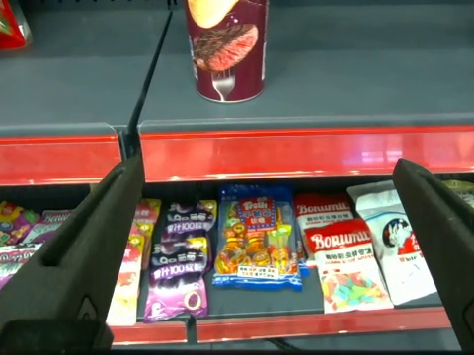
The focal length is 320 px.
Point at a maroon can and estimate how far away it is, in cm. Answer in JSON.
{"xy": [225, 21], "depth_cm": 23.4}
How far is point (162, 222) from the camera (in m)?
0.65
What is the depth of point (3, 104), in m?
0.28
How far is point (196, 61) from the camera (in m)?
0.27
